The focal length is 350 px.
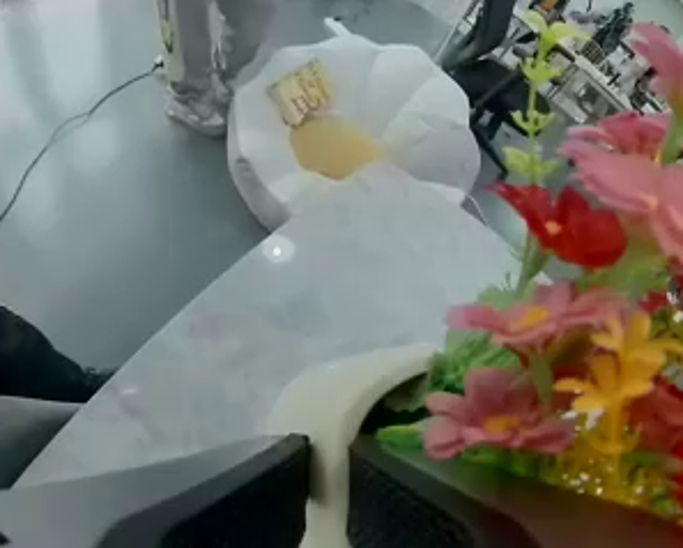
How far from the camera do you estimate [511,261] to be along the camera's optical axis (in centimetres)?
49.9

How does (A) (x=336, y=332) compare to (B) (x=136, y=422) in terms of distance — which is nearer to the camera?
(B) (x=136, y=422)

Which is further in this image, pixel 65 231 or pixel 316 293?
pixel 65 231

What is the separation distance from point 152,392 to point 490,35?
76.82 inches

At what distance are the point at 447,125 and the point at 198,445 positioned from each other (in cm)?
125.4

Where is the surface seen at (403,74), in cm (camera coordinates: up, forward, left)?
(77.0, 122.5, -24.3)

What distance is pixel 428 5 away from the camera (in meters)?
3.180

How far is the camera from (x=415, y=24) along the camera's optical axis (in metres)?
2.757

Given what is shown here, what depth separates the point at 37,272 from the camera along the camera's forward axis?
95.8 centimetres

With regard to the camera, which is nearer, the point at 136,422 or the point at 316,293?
the point at 136,422

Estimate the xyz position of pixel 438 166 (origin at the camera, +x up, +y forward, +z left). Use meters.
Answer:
(0.390, 1.216, -0.354)

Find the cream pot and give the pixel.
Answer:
[318, 411]

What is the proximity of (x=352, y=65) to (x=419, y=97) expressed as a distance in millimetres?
286

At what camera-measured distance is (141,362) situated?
27.6 cm

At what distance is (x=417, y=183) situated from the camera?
502mm

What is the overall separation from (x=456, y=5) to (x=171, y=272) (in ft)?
14.757

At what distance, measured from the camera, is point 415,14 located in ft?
9.482

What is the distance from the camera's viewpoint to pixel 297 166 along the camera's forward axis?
1.155 meters
